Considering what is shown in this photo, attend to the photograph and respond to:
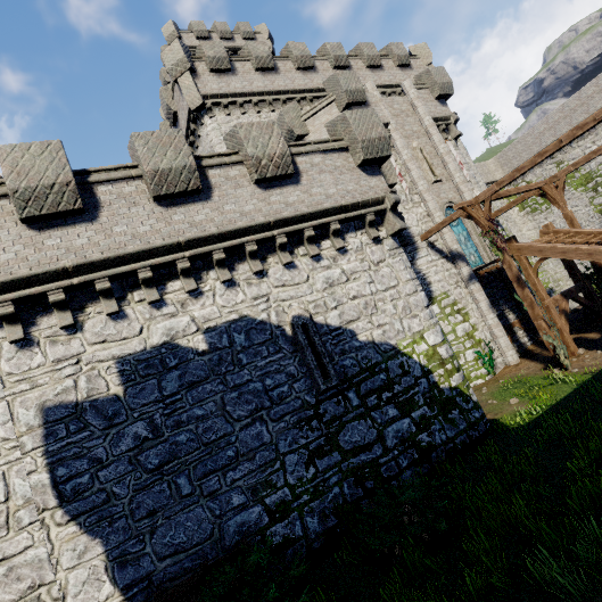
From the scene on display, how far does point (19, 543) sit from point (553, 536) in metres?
9.62

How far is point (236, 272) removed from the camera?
10410 mm

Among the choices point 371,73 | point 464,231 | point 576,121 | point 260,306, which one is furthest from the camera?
point 576,121

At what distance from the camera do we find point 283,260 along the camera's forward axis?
429 inches

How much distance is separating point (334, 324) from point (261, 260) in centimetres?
294

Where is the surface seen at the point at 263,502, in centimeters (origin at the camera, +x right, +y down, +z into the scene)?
(-93, 491, 880)

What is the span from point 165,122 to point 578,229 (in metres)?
25.9

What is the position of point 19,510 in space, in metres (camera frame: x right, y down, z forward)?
(-5.64, 4.20, 7.02)

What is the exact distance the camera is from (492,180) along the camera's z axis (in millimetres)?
42105

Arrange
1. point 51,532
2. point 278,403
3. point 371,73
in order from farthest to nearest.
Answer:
point 371,73, point 278,403, point 51,532

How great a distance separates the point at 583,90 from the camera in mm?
34258

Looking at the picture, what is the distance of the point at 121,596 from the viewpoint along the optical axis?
7239 mm

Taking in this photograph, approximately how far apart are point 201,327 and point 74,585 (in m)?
5.89

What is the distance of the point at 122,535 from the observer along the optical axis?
297 inches

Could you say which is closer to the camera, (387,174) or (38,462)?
(38,462)

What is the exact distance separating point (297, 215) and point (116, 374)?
6.68 m

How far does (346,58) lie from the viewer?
25.8 m

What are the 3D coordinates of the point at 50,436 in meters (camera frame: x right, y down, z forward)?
(-5.41, 2.93, 7.60)

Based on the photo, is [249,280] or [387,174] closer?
[249,280]

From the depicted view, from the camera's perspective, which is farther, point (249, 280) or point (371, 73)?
point (371, 73)

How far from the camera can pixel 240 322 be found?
9.99m

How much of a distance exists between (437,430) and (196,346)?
767 centimetres

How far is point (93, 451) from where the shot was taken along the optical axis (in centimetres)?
782
